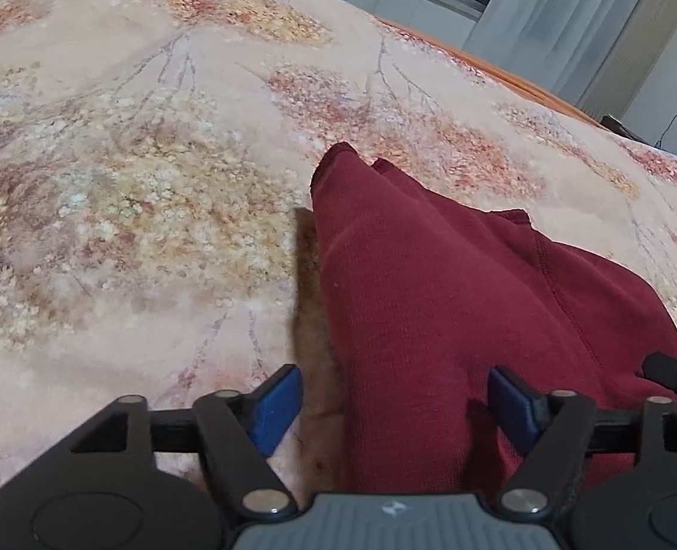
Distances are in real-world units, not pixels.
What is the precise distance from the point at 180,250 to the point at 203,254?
12mm

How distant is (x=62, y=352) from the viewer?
14.4 cm

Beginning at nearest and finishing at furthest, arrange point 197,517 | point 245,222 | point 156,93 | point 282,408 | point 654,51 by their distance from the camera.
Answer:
point 197,517
point 282,408
point 245,222
point 156,93
point 654,51

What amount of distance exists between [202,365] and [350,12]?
22.05 inches

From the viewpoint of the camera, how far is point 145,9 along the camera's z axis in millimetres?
354

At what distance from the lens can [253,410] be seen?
106 mm

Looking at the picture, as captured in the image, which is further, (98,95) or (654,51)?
(654,51)

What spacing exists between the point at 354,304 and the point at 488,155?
1.098ft

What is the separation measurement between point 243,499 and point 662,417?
0.280ft

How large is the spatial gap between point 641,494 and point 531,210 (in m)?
0.380

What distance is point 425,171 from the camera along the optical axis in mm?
366

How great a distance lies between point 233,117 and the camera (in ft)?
0.978

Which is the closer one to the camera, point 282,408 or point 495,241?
point 282,408

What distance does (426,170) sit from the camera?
1.205ft

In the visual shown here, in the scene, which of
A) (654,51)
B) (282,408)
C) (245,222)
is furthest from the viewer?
(654,51)

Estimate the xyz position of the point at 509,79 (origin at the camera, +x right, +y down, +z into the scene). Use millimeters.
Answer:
(532, -628, 1236)

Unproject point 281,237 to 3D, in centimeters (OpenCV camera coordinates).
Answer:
(-3.2, -2.1, 24.7)

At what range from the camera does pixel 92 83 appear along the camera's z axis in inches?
10.27

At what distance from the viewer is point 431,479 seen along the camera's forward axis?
0.385ft

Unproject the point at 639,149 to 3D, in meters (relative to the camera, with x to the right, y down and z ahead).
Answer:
(0.619, -0.265, 0.736)

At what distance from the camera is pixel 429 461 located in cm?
12.1

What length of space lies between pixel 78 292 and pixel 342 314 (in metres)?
0.112

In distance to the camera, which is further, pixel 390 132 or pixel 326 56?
pixel 326 56
